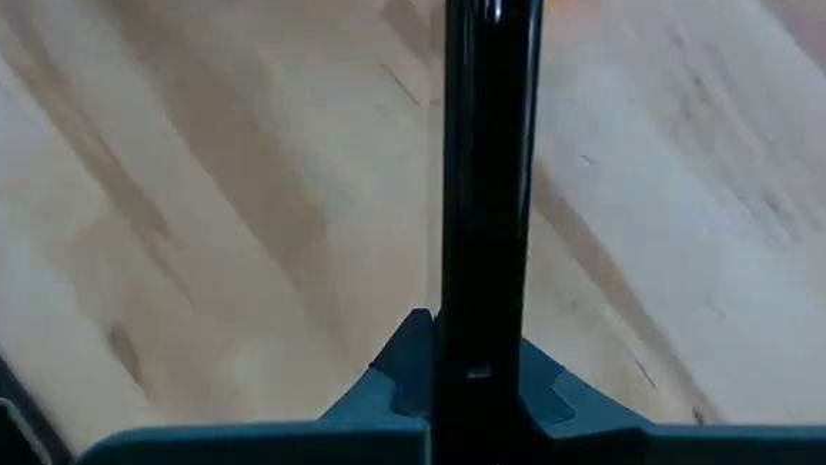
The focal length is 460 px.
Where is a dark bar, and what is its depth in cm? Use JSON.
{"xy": [492, 22], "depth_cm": 5.8}
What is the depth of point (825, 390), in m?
0.142
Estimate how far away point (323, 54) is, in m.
0.168
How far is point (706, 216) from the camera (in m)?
0.144
